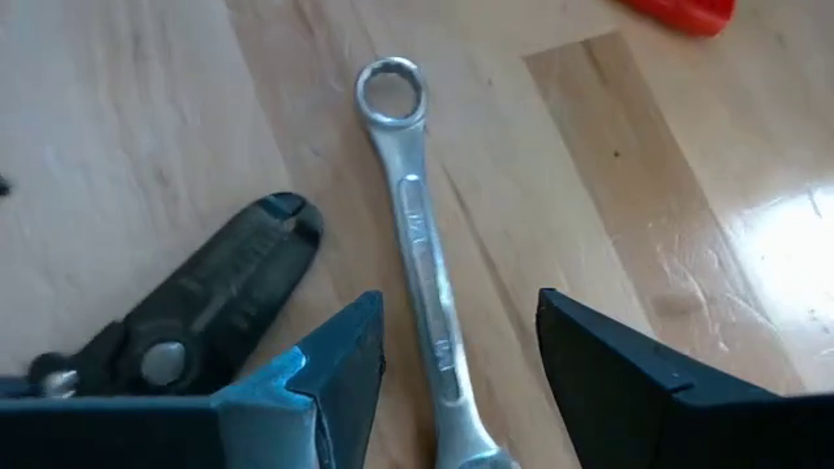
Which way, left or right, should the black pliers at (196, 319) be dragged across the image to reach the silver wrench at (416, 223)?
Right
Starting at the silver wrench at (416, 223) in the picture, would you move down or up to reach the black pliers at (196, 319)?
Down
